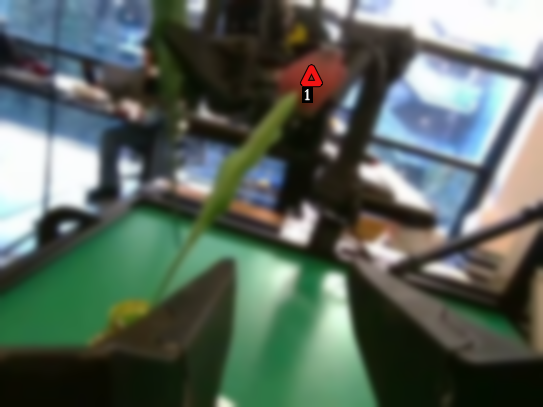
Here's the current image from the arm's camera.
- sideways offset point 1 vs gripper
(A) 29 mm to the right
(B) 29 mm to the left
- (A)
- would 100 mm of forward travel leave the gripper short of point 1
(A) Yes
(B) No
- (A)
